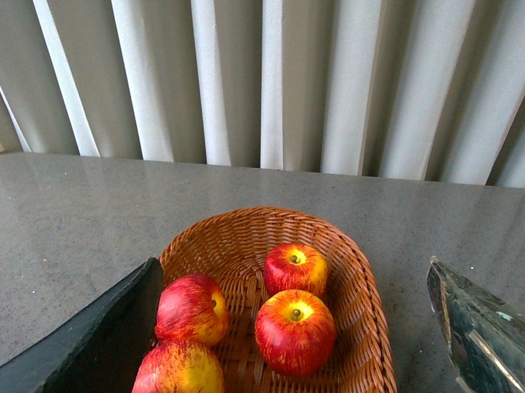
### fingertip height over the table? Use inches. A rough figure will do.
10 in

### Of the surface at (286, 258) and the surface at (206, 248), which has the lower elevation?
the surface at (206, 248)

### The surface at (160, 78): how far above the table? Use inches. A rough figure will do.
7 in

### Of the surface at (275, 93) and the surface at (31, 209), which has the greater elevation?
the surface at (275, 93)

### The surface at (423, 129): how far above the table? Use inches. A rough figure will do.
4 in

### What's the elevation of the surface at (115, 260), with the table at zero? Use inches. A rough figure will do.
0 in

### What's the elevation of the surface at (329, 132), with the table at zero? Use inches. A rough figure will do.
4 in

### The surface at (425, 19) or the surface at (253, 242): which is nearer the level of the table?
the surface at (253, 242)

